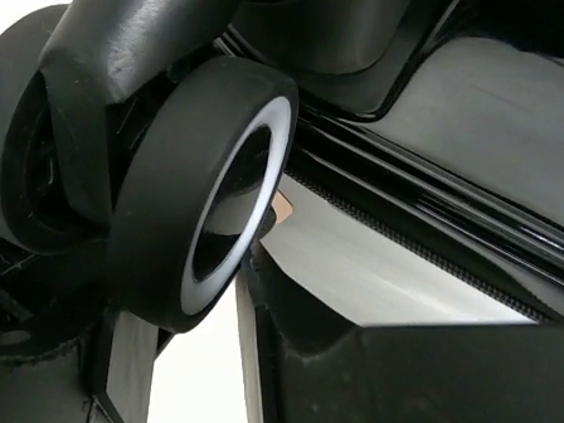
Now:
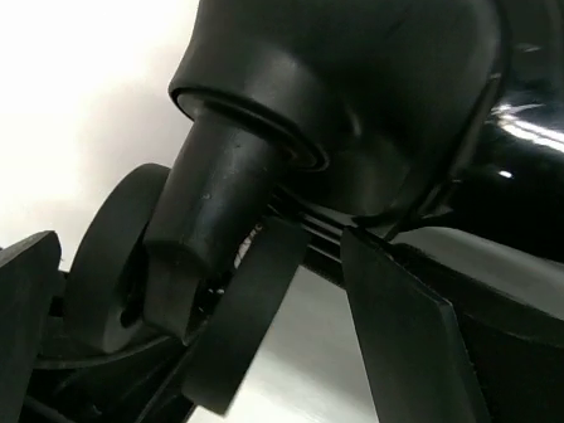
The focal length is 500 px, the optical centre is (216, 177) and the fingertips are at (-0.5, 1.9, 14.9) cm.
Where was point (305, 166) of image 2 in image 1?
out of view
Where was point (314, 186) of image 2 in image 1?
[284, 39]
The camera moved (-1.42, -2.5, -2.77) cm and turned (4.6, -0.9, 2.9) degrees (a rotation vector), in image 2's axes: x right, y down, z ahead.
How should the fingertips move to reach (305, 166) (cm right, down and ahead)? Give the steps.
In image 1: out of view, so can't triangulate
Estimated depth ≈ 13.1 cm
Right of the camera = (x - centre x) · depth / focal length = (305 - 216) · 13.1 / 500 = 2.3 cm
Down from the camera = (y - centre y) · depth / focal length = (166 - 177) · 13.1 / 500 = -0.3 cm
From the fingertips = (right, down, depth) - fingertips = (2.3, -0.3, 13.1) - (-0.5, 1.9, 14.9) = (2.8, -2.2, -1.8) cm
Would closing now pinch that exact spot? no
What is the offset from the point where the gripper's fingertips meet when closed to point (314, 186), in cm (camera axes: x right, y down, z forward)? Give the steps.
In image 1: (284, 39)
Lens distortion: small
Without the rotation = (284, 39) rotated by (-4.6, 0.9, -2.9) degrees = (285, 78)
Parallax in y = 78 - 186 = -108 px
Pixels from centre = 78 - 177 = -99 px
Depth = (focal length · move down - pixels from centre · move ahead) / parallax = (500 · (-2.5) - (-99) · (-2.77)) / (-108) = (-1250 - 274.23) / (-108) = -1524.23 / (-108) = 14.1 cm
Right of the camera = (x - centre x) · depth / focal length = (314 - 216) · 14.1 / 500 = 2.8 cm
Down from the camera = (y - centre y) · depth / focal length = (186 - 177) · 14.1 / 500 = 0.3 cm
From the fingertips = (right, down, depth) - fingertips = (2.8, 0.3, 14.1) - (-0.5, 1.9, 14.9) = (3.3, -1.6, -0.8) cm
Would closing now pinch that exact spot? maybe
